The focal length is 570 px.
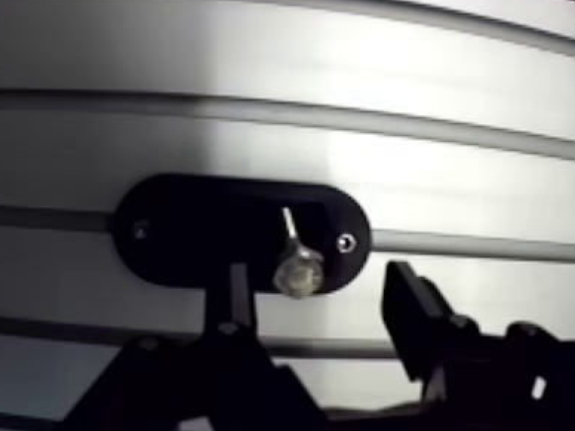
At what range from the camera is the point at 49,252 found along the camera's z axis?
0.734 feet

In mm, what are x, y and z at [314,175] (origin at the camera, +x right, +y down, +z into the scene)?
(11, -16, 234)

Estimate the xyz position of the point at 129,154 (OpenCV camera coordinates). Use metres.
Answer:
(-0.063, -0.025, 0.222)

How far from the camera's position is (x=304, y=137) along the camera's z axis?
9.11 inches

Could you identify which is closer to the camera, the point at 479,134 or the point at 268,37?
the point at 268,37

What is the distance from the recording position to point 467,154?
243mm

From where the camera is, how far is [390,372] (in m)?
0.253

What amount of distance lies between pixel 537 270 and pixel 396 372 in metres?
0.084

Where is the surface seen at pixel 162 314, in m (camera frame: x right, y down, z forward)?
(-0.053, 0.042, 0.234)

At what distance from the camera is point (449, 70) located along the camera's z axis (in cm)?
23.6

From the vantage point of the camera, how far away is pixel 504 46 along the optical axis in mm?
238

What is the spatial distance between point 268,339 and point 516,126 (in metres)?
0.149

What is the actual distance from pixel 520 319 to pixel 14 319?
9.37 inches

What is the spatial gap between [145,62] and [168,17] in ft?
0.069

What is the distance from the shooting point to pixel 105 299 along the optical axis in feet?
0.754

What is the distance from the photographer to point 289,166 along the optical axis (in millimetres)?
232

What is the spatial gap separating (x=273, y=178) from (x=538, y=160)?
12.6cm

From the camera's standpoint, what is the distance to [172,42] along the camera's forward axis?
21.8cm

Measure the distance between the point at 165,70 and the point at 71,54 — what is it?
0.039 m

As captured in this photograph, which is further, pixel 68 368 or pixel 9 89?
pixel 68 368
